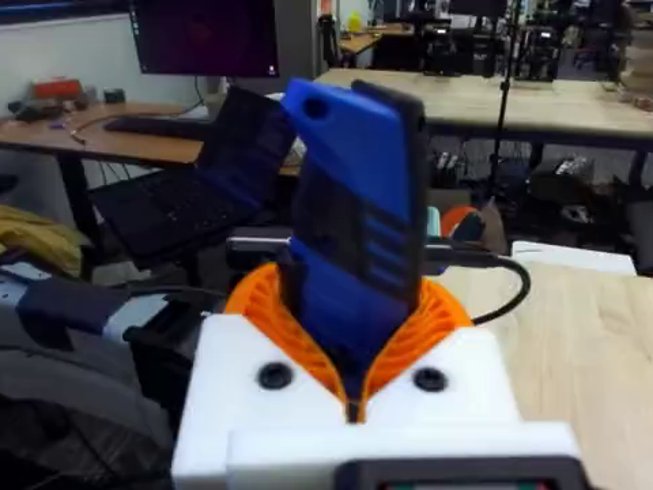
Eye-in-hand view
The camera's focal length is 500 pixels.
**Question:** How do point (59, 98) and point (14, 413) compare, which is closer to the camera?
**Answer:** Point (14, 413)

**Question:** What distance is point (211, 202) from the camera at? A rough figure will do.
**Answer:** 972 millimeters

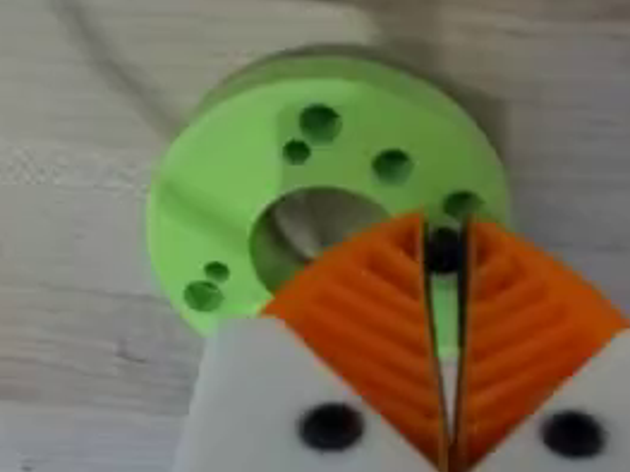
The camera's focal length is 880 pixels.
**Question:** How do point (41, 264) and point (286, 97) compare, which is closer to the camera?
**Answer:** Point (286, 97)

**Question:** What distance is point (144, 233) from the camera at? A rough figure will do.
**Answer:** 242 millimeters

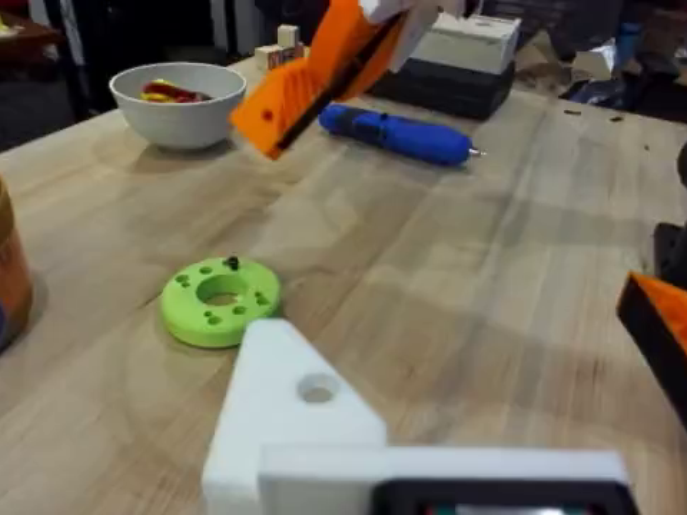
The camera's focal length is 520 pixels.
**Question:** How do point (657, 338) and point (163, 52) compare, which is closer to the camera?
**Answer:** Point (657, 338)

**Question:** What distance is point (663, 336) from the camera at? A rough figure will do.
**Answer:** 166 millimeters

